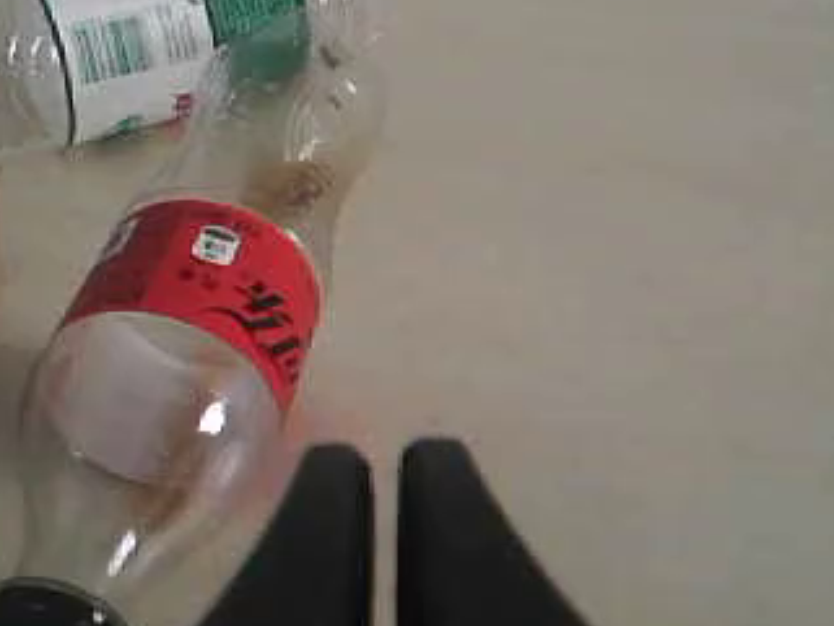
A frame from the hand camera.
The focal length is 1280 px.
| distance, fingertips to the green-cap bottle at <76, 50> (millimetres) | 329 |
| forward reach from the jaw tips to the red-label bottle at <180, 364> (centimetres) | 16.1 |
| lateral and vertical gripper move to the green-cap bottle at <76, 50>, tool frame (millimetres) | left 101, down 31 |
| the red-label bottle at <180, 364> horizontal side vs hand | left |
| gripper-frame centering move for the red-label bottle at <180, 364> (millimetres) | left 47, down 68 |
